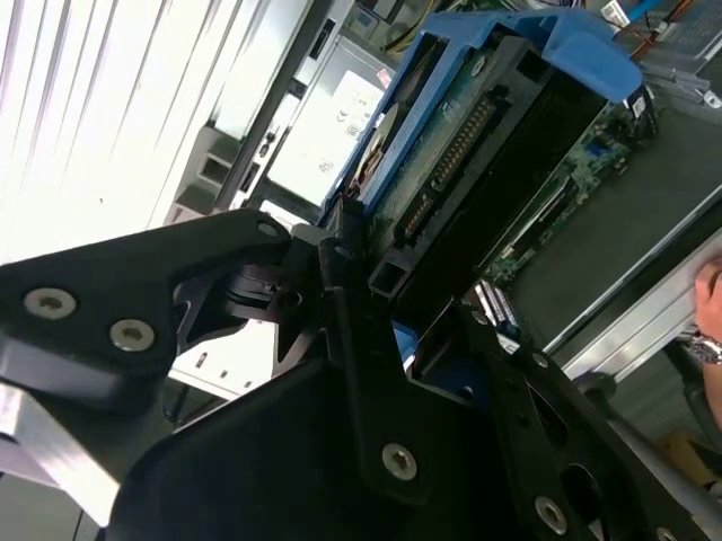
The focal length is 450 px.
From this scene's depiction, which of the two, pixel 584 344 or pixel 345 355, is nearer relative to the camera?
pixel 345 355

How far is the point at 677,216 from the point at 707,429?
2.178 ft

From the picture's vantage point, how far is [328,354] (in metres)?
0.09

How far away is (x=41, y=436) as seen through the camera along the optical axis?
0.07 meters

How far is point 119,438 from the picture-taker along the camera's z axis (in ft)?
0.22

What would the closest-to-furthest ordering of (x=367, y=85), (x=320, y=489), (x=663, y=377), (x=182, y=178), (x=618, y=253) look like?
(x=320, y=489) → (x=367, y=85) → (x=618, y=253) → (x=182, y=178) → (x=663, y=377)

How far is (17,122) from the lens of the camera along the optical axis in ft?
1.57

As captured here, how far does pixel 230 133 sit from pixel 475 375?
1.493ft

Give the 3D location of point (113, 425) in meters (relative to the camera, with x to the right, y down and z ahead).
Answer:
(-0.037, 0.024, 0.067)

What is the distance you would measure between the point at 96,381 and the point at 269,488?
30 mm

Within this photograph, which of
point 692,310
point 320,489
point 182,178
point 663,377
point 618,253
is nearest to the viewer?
point 320,489

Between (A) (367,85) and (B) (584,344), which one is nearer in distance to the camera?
(A) (367,85)

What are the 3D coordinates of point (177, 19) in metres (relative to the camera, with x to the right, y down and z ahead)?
(-0.178, -0.242, 0.432)

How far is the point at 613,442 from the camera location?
0.325 feet

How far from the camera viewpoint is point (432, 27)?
0.589ft

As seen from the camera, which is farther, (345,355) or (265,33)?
(265,33)

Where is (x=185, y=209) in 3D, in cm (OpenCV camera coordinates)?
(-19.1, -6.4, 48.9)

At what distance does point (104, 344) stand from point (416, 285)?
8.3 cm

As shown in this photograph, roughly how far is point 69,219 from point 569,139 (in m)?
0.59

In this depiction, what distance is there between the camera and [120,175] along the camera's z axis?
513 mm

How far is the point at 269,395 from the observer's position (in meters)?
0.07

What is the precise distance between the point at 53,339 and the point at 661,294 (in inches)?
28.26

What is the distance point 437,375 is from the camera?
120 millimetres
